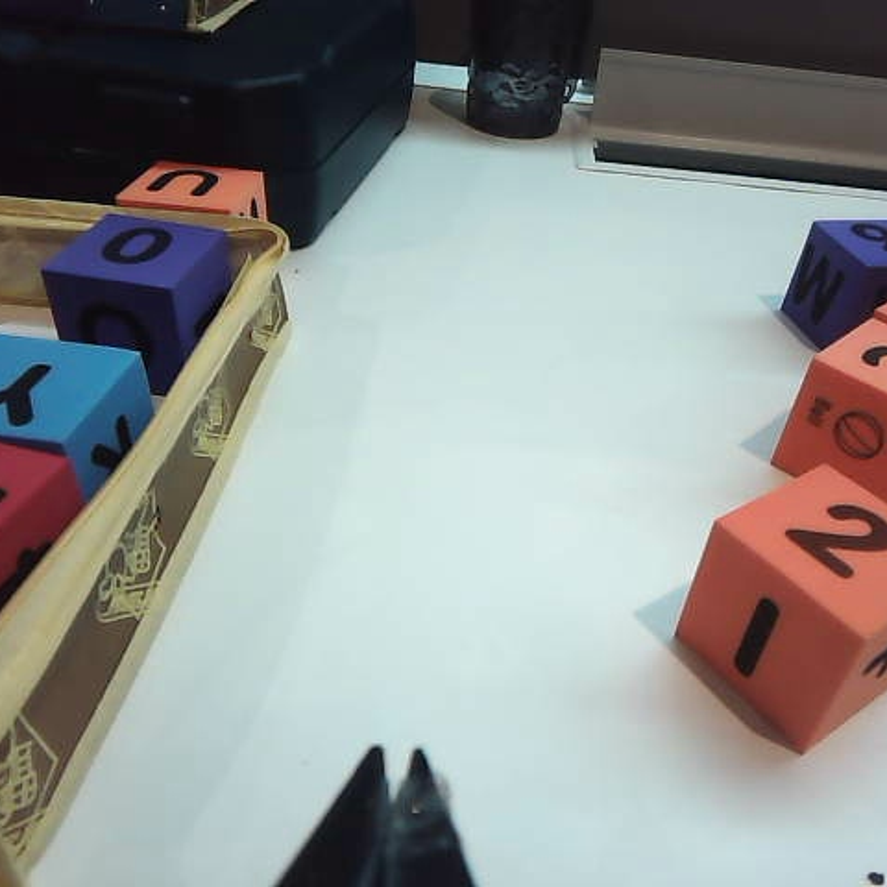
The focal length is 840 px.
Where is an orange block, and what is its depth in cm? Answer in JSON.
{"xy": [823, 590], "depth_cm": 21.6}
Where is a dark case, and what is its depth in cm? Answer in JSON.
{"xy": [294, 93], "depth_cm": 40.4}
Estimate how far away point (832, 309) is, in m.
0.41
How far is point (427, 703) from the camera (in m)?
0.24
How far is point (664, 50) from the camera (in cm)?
67.2
